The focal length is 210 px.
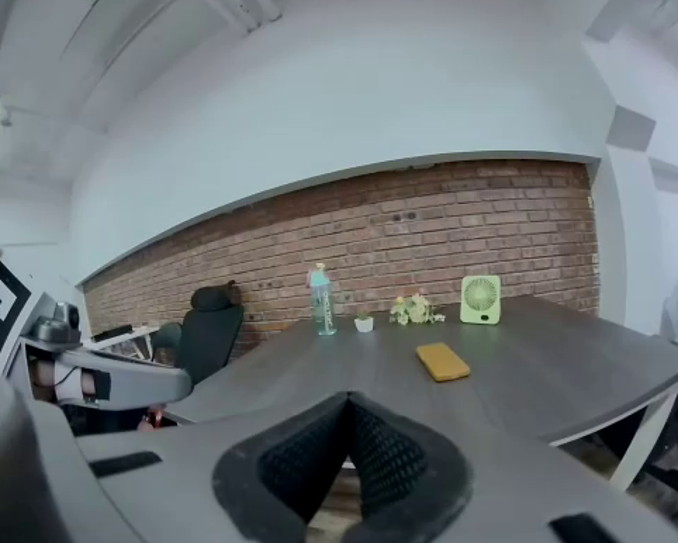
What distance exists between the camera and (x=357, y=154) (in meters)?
0.884

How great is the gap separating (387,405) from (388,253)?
2.529 feet

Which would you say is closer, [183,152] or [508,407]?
[508,407]

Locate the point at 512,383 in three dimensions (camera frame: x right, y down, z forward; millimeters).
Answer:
(316, 200, 284)

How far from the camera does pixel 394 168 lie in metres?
0.926

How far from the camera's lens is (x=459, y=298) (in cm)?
92.1

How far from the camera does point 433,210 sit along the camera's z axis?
0.939 meters

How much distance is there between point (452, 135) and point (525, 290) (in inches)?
31.81

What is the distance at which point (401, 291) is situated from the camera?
39.12 inches

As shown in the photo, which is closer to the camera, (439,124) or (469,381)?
(469,381)

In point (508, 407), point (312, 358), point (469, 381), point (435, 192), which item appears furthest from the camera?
point (435, 192)

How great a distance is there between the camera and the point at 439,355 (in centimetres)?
43.9

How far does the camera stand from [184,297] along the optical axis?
1.394 meters

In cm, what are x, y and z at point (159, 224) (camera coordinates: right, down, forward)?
(-125.7, -35.1, 125.5)

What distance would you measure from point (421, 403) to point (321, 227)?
932 millimetres

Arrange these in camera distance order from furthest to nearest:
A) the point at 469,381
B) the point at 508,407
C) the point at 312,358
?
the point at 312,358
the point at 469,381
the point at 508,407

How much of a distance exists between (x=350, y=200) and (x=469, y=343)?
2.726ft

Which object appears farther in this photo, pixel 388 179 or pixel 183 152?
pixel 183 152

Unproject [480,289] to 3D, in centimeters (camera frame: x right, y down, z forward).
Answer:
(48.4, 5.4, 63.8)

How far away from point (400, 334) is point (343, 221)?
0.626m

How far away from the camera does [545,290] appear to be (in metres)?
0.795

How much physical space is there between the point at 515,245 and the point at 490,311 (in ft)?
1.646

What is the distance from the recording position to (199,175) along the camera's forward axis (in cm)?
112.3
